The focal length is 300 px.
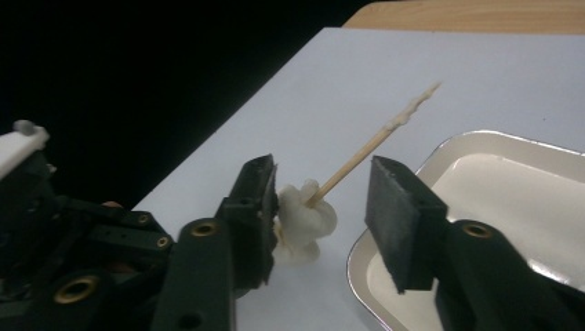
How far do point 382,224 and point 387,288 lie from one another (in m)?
0.124

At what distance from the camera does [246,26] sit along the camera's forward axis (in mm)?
776

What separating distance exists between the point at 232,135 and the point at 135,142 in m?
0.428

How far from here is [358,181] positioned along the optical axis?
0.265 metres

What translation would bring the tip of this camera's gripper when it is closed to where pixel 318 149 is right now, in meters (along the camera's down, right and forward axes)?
(-0.023, 0.019, 0.205)

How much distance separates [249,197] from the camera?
3.08 inches

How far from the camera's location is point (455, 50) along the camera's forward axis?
12.11 inches

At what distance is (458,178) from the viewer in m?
0.219

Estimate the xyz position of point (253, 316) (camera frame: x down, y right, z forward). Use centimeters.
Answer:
(11.8, -3.0, 23.3)

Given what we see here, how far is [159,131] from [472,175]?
2.344 ft

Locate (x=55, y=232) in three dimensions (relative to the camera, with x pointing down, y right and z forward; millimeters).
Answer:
(35, -122, 153)

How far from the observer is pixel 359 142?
0.294 meters

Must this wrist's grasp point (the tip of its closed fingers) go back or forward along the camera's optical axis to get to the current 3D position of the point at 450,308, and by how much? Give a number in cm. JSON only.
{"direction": "back", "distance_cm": 4.7}

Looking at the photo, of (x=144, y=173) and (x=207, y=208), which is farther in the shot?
(x=144, y=173)

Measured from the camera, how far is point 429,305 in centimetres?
17.8

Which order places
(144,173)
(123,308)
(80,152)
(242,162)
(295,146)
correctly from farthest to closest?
(144,173) > (80,152) > (242,162) > (295,146) > (123,308)

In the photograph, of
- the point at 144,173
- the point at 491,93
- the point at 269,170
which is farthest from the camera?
the point at 144,173

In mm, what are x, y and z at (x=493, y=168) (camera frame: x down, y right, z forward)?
(3, 142, 210)

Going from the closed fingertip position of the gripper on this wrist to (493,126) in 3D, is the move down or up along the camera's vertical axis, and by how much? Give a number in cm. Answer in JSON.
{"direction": "up", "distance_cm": 3.7}

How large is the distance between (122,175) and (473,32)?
2.502 feet

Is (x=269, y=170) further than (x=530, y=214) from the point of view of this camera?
No

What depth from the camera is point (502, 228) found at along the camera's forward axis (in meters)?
0.185

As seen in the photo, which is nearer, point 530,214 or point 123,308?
point 123,308

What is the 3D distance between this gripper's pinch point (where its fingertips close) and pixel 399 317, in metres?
0.125

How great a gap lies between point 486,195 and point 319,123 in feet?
0.613

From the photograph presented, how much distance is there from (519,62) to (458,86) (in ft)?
0.162

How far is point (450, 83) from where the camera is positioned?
0.283 metres
